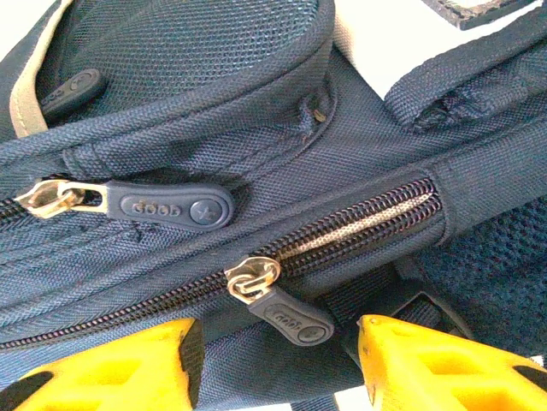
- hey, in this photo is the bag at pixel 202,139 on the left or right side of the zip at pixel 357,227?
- Left.
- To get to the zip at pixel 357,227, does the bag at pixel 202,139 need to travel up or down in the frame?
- Down.
